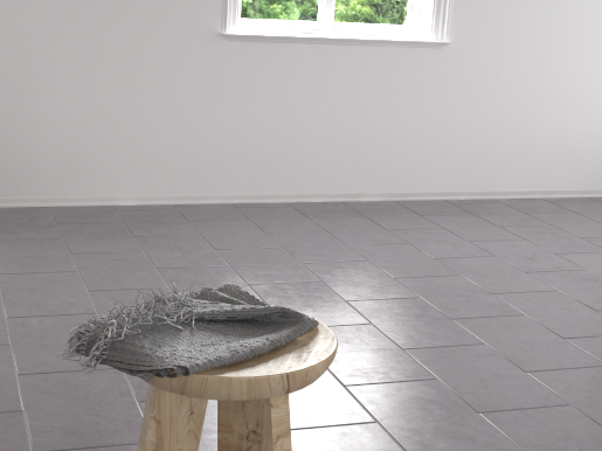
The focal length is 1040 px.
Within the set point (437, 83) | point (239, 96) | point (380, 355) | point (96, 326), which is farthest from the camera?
point (437, 83)

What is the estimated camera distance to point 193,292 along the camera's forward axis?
2.22 meters

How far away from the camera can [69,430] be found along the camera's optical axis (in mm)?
2642

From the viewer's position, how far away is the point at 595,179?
601cm

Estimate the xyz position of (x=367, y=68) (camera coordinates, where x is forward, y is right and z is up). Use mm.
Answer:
(5377, 345, 815)

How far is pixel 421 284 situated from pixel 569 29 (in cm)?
230

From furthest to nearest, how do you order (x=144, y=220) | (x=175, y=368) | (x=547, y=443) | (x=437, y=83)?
(x=437, y=83) > (x=144, y=220) > (x=547, y=443) > (x=175, y=368)

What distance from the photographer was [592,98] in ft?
19.3

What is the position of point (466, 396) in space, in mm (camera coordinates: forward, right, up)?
(3024, 482, -498)

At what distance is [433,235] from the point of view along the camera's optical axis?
16.1ft

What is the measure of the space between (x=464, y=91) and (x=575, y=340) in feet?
7.61

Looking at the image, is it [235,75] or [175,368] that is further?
[235,75]

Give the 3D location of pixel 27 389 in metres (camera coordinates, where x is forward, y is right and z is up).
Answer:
(2.87, -0.76, -0.46)

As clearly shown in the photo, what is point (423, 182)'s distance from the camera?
565cm

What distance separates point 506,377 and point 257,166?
2.41 m

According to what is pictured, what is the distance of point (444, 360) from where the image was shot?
330 centimetres

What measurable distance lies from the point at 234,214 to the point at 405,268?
1.09 metres

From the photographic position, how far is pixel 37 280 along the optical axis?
12.6ft

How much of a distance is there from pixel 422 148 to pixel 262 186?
3.00ft

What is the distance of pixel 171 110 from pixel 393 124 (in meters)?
1.20

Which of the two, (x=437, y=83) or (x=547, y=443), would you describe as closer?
(x=547, y=443)

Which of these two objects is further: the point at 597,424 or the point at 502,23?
the point at 502,23

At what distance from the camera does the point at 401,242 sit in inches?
186
